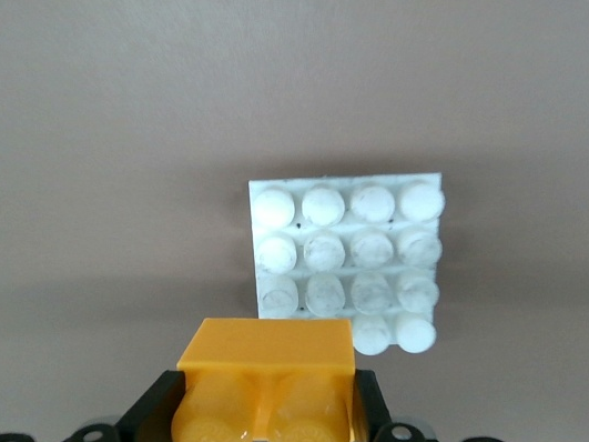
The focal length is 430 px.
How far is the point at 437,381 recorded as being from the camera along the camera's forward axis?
0.340 metres

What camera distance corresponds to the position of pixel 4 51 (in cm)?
26.2

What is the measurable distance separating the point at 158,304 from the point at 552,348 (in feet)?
0.999

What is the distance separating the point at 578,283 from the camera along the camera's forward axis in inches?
12.40

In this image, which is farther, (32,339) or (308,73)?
(32,339)

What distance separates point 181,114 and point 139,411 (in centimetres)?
19.7

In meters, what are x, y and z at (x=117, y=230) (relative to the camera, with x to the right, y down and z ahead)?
(-0.123, 0.007, 0.298)

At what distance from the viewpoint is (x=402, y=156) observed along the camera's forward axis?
285 mm

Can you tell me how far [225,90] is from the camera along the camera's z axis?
0.272 m

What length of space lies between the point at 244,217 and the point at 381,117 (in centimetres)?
11.2

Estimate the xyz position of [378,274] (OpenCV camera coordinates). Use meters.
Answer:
(0.056, 0.036, 0.288)

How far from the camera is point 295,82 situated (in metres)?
0.271

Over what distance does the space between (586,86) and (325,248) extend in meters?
0.196

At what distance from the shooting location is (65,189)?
28.9 cm

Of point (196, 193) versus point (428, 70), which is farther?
point (196, 193)

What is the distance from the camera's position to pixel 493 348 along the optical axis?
1.083 feet

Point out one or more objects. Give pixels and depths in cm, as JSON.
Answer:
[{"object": "yellow block", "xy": [267, 398], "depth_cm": 15.2}]
